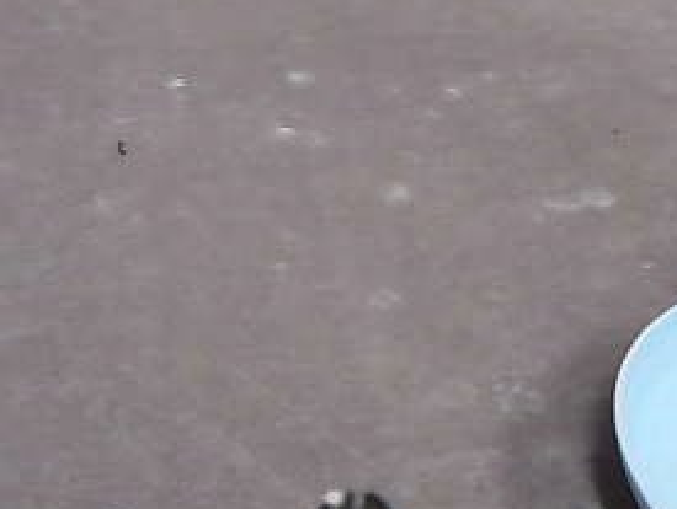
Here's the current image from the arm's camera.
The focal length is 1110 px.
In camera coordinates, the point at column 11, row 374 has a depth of 36.0 cm.
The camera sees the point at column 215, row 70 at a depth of 61.3 cm.
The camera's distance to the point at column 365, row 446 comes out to 33.3 cm.
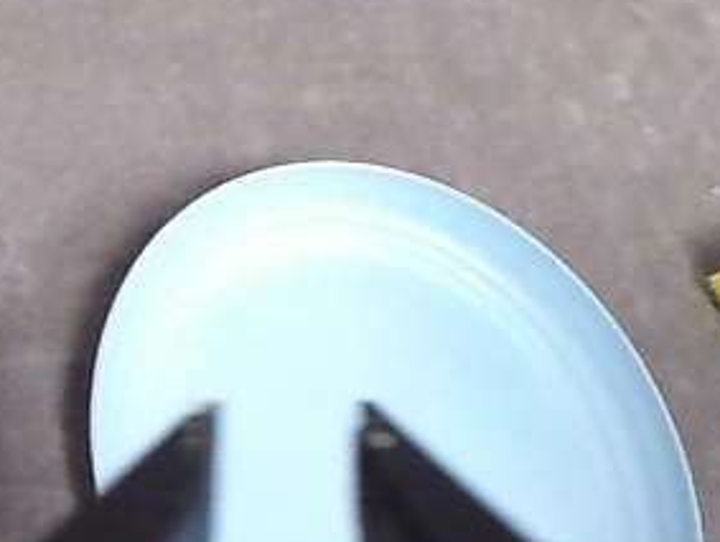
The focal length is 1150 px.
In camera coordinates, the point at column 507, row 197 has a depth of 46.1 cm.
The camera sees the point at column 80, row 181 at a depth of 37.0 cm.
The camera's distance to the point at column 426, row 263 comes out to 41.1 cm.
